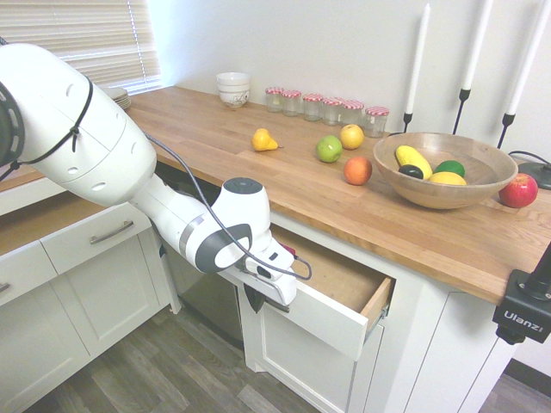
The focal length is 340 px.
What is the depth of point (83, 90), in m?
0.314
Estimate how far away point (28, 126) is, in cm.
28.5
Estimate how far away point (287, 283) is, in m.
0.640
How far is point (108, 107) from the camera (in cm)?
33.7
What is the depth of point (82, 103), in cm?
31.1
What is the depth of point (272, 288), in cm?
66.3
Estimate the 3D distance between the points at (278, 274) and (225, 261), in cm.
11.9
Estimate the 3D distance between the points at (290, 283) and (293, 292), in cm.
2.6
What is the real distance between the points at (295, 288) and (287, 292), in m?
0.027
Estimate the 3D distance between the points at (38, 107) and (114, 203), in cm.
12.6
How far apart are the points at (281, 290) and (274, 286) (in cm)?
2.8
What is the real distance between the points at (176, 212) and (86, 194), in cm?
21.9
